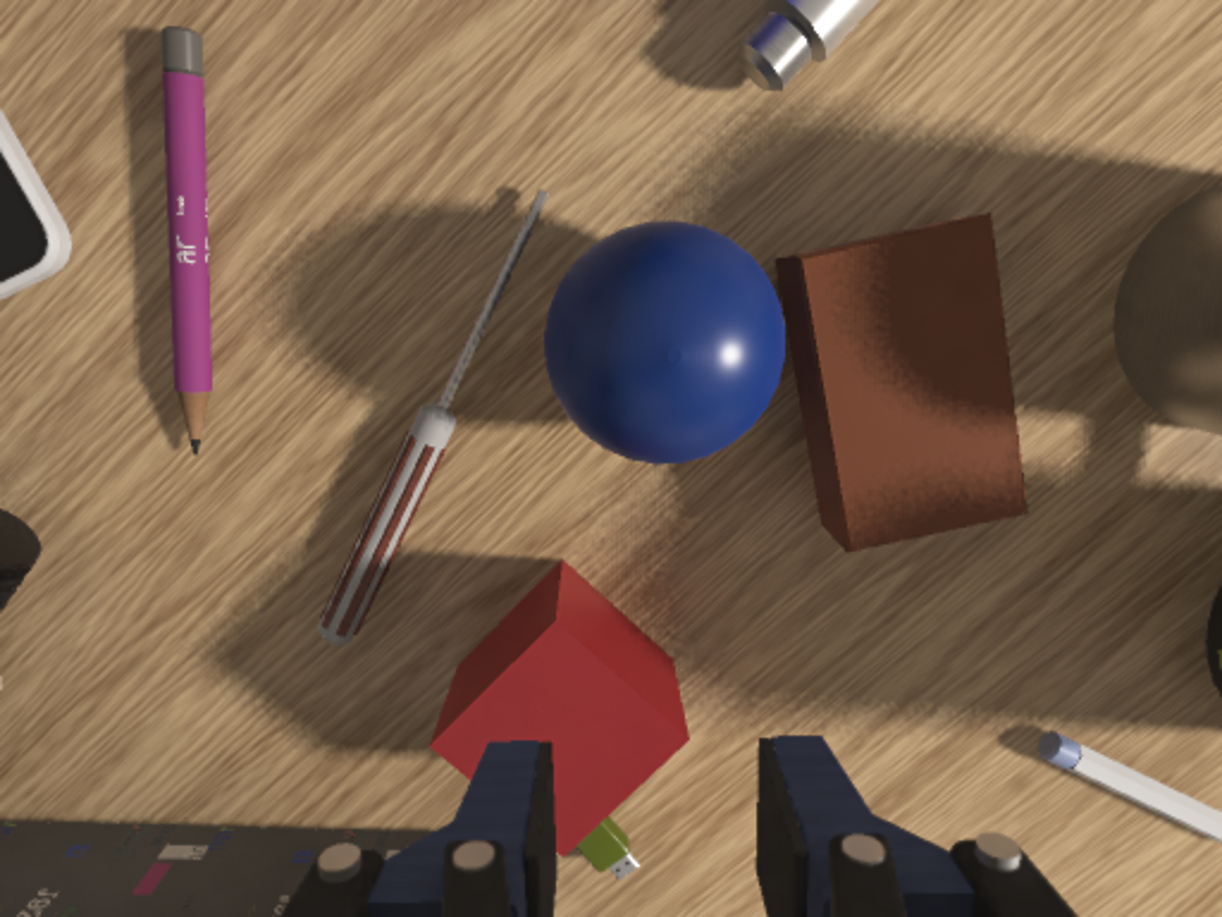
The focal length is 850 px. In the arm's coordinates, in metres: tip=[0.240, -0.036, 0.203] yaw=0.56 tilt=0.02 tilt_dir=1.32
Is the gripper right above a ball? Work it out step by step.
Ball: pixel (664, 342)
Going straight down, the gripper lands at: (627, 552)
Error right in the image ~ 0.007 m
Error up in the image ~ 0.063 m
Image right, in the arm's axes = (cos(yaw), sin(yaw)) = (cos(0.56), sin(0.56)) = (0.847, 0.531)
Image up, in the arm's axes = (-sin(yaw), cos(yaw)) = (-0.531, 0.847)
Move = error right * image right + error up * image up = 0.007 * (0.847, 0.531) + 0.063 * (-0.531, 0.847) = (-0.028, 0.057) m
Goal = tip + move = (0.240, -0.036) + (-0.028, 0.057) = (0.212, 0.021) m
Length of the move = sqrt((-0.028)**2 + 0.057**2) = 0.064 m
Lined up (within 0.02 m)? 0.064 >= 0.02, so no
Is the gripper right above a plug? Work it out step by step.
Plug: pixel (609, 848)
Going straight down, the gripper lands at: (627, 552)
Error right in the image ~ -0.008 m
Error up in the image ~ -0.090 m
Image right, in the arm's axes = (cos(yaw), sin(yaw)) = (cos(0.56), sin(0.56)) = (0.847, 0.531)
Image up, in the arm's axes = (-sin(yaw), cos(yaw)) = (-0.531, 0.847)
Move = error right * image right + error up * image up = -0.008 * (0.847, 0.531) + (-0.090) * (-0.531, 0.847) = (0.041, -0.080) m
Goal = tip + move = (0.240, -0.036) + (0.041, -0.080) = (0.281, -0.116) m
Length of the move = sqrt(0.041**2 + (-0.080)**2) = 0.090 m
Lined up (within 0.02 m)? 0.090 >= 0.02, so no
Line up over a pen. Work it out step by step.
Pen: pixel (187, 223)
Going straight down, the gripper lands at: (627, 552)
Error right in the image ~ -0.109 m
Error up in the image ~ 0.092 m
Image right, in the arm's axes = (cos(yaw), sin(yaw)) = (cos(0.56), sin(0.56)) = (0.847, 0.531)
Image up, in the arm's axes = (-sin(yaw), cos(yaw)) = (-0.531, 0.847)
Move = error right * image right + error up * image up = -0.109 * (0.847, 0.531) + 0.092 * (-0.531, 0.847) = (-0.141, 0.020) m
Goal = tip + move = (0.240, -0.036) + (-0.141, 0.020) = (0.099, -0.016) m
Length of the move = sqrt((-0.141)**2 + 0.020**2) = 0.142 m
Lined up to begin with (within 0.02 m)? 0.142 >= 0.02, so no
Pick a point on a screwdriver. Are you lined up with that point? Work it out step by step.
Screwdriver: pixel (409, 476)
Going straight down, the gripper lands at: (627, 552)
Error right in the image ~ -0.058 m
Error up in the image ~ 0.026 m
Image right, in the arm's axes = (cos(yaw), sin(yaw)) = (cos(0.56), sin(0.56)) = (0.847, 0.531)
Image up, in the arm's axes = (-sin(yaw), cos(yaw)) = (-0.531, 0.847)
Move = error right * image right + error up * image up = -0.058 * (0.847, 0.531) + 0.026 * (-0.531, 0.847) = (-0.063, -0.009) m
Goal = tip + move = (0.240, -0.036) + (-0.063, -0.009) = (0.177, -0.045) m
Length of the move = sqrt((-0.063)**2 + (-0.009)**2) = 0.064 m
Lined up (within 0.02 m)? 0.064 >= 0.02, so no
